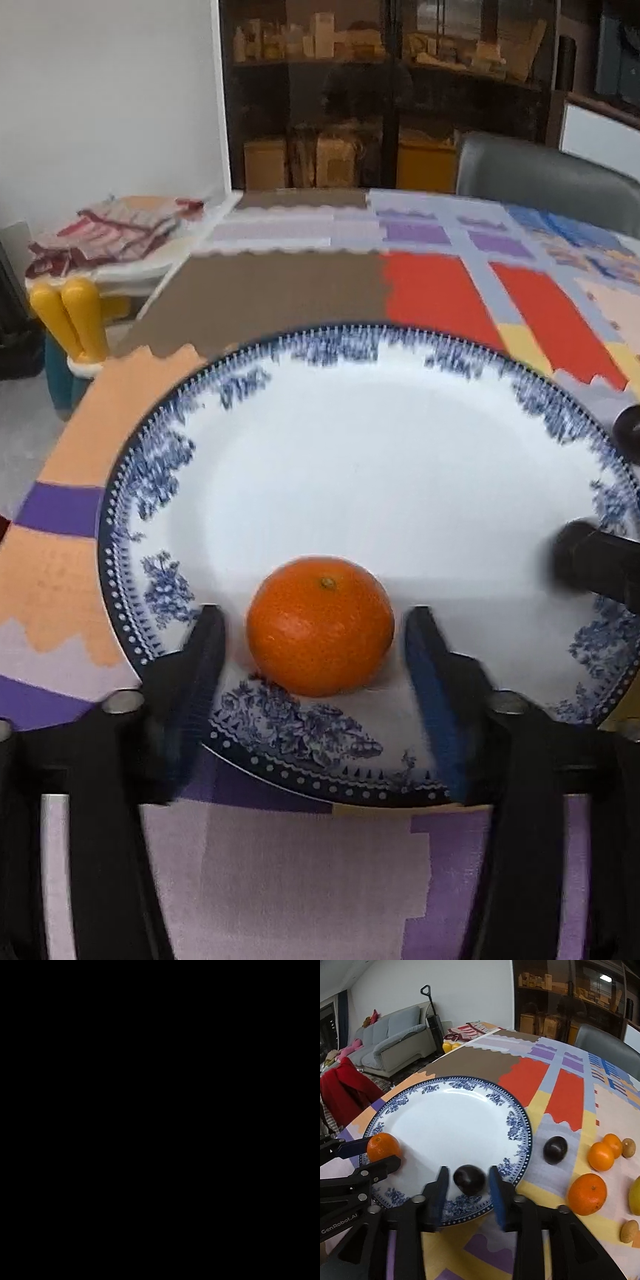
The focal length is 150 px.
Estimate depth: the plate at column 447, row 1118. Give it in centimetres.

19.8

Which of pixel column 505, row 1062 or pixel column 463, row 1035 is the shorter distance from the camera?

pixel column 505, row 1062

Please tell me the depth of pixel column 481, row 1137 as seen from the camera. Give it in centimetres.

17.3

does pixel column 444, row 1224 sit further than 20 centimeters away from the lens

no

